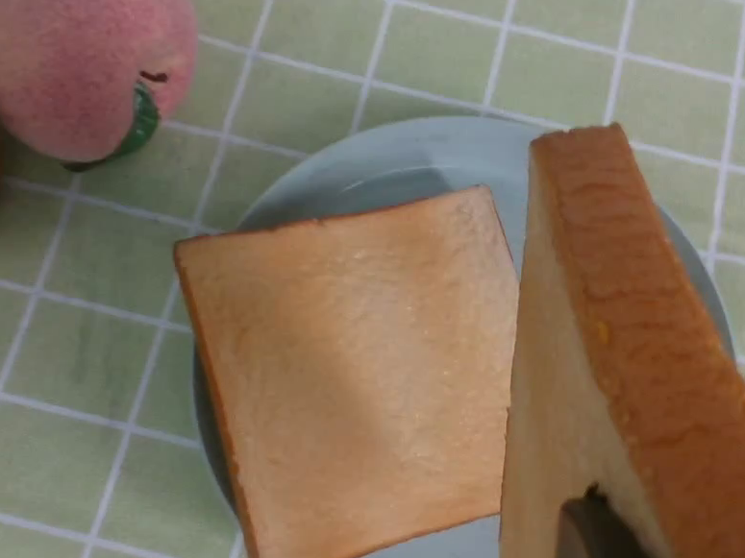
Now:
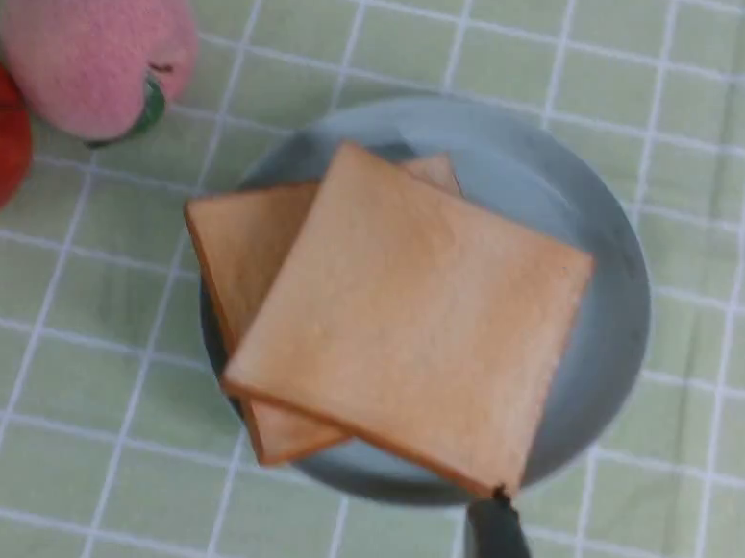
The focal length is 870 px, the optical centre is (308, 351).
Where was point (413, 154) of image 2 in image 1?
[446, 186]
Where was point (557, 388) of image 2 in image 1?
hidden
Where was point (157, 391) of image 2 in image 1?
[142, 470]
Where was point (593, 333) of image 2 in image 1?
hidden
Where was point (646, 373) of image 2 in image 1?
hidden
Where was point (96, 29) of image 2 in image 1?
[73, 33]
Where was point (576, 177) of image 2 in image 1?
hidden
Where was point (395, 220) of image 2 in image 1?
[436, 272]
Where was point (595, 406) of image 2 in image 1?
hidden
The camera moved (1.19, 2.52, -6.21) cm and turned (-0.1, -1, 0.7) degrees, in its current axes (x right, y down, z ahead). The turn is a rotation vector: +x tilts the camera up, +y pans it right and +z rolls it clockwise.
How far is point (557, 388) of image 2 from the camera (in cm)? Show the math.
Same point in image 1: hidden, so can't triangulate
Depth ≈ 36.8 cm
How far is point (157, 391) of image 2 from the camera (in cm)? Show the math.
Same point in image 1: (142, 470)
Lens distortion: small
Corrected for the turn = (142, 470) rotated by (0.1, 1, -0.7) degrees = (159, 470)
Shift in y = 470 - 391 = 79 px
Pixels from centre = 470 - 351 = 119 px
Depth = (focal length · move down - pixels from centre · move ahead) / shift = (870 · 2.52 - 119 · (-6.21)) / 79 = (2192.4 - (-738.99)) / 79 = 2931.39 / 79 = 37.1 cm
